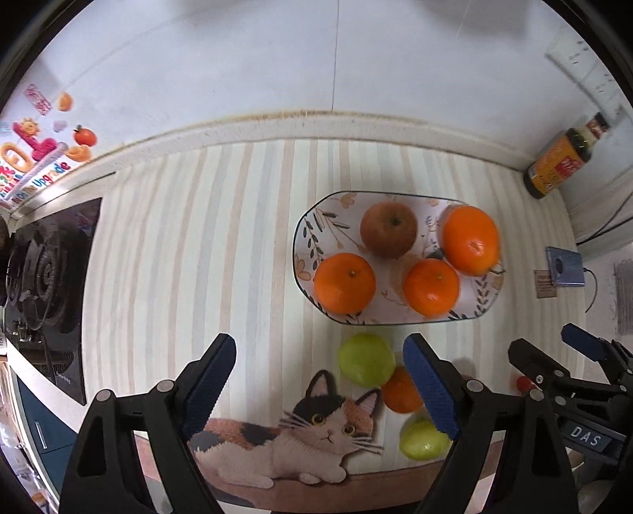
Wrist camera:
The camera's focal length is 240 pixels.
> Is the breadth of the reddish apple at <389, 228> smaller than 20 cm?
Yes.
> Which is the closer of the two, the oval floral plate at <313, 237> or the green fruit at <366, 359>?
green fruit
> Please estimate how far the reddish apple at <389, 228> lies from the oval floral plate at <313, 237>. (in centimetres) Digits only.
9.1
